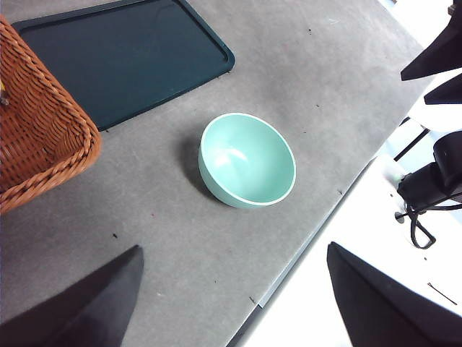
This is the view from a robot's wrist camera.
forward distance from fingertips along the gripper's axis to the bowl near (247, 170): 30.4 centimeters.
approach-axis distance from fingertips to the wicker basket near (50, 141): 20.4 centimeters.
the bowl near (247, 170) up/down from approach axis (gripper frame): Down 7.6 centimeters.
